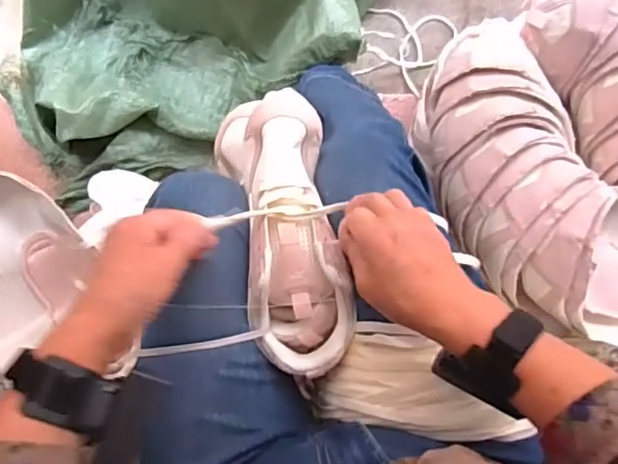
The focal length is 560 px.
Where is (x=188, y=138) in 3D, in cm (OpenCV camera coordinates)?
(-19.4, -14.9, 89.5)

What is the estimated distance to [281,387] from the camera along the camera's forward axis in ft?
1.629

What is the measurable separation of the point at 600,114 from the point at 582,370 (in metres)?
0.464

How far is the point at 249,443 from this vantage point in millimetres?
456

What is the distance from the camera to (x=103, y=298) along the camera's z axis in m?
0.357

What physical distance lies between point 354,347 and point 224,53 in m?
0.588

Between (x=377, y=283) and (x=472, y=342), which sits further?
(x=377, y=283)

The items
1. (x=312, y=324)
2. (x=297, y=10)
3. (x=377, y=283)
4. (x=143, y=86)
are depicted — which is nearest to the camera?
(x=377, y=283)

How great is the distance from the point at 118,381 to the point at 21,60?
74.5 cm

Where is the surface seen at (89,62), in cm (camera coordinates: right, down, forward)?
(-34.9, -26.9, 88.4)

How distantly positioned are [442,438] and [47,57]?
820 mm

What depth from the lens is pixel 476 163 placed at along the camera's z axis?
26.70 inches

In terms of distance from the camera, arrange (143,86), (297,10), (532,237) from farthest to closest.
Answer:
1. (143,86)
2. (297,10)
3. (532,237)

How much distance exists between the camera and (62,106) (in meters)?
0.814

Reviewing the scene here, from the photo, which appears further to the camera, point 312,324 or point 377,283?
point 312,324

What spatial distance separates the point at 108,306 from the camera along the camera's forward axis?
1.167 ft

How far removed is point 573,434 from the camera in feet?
1.076

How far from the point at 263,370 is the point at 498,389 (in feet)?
0.662

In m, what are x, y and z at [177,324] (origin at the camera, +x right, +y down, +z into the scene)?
(-0.113, 0.079, 0.480)

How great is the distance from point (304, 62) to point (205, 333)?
457 mm

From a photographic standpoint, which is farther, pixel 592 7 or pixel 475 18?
pixel 475 18

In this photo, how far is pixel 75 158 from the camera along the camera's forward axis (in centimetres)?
92.2

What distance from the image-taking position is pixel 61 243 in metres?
0.524
